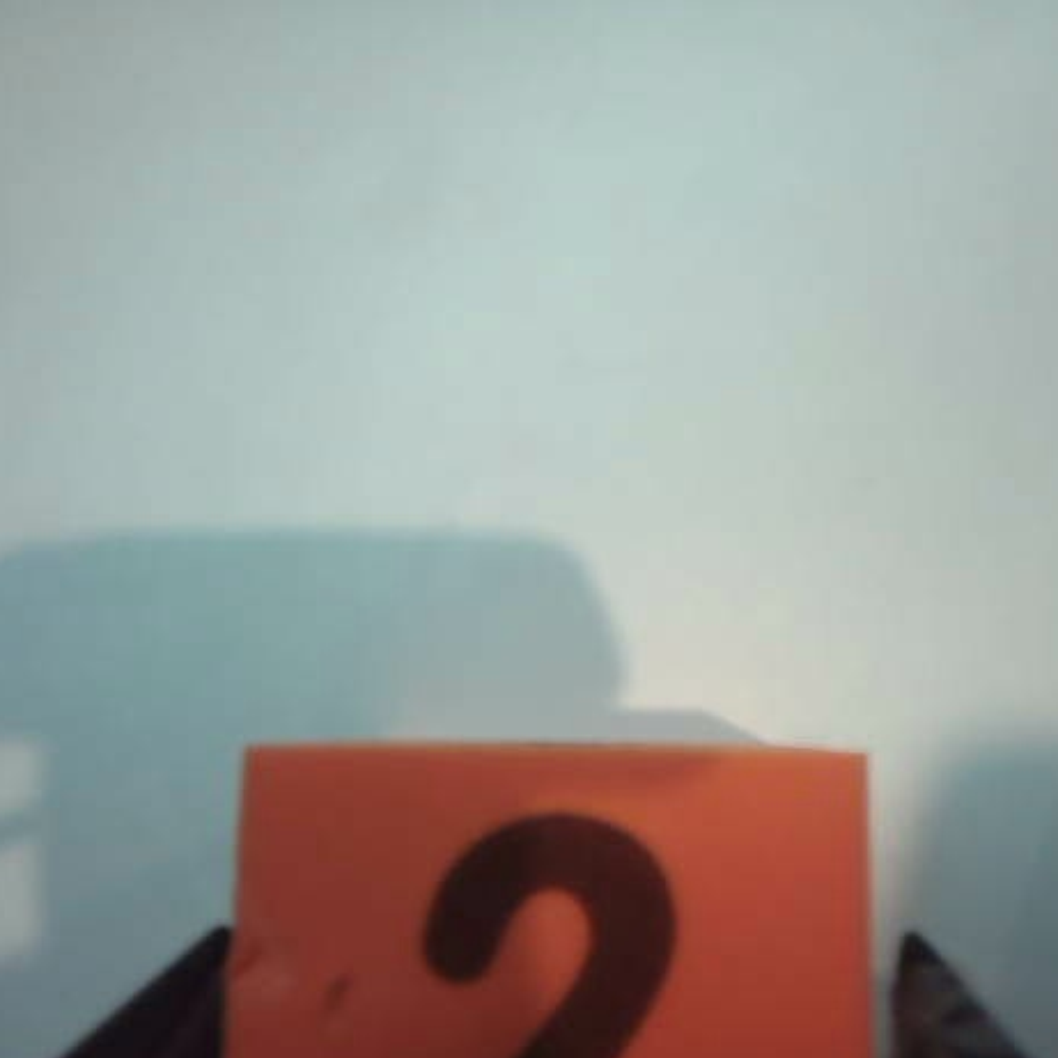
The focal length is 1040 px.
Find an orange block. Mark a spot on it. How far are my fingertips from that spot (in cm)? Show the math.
Where the fingertips would meet: pixel (564, 971), depth ≈ 9.5 cm
Orange block: pixel (480, 923), depth ≈ 8.0 cm
Ahead = object depth - fingertip depth = 8.0 - 9.5 = -1.5 cm
Right of the fingertips ≈ -0.5 cm
Down from the fingertips ≈ -1.0 cm
Distance = √(ahead² + right² + down²) = √((-1.5)² + (-0.5)² + (-1.0)²) = 1.9 cm
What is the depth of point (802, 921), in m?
0.083
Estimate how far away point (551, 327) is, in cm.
14.3
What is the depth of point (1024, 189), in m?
0.150
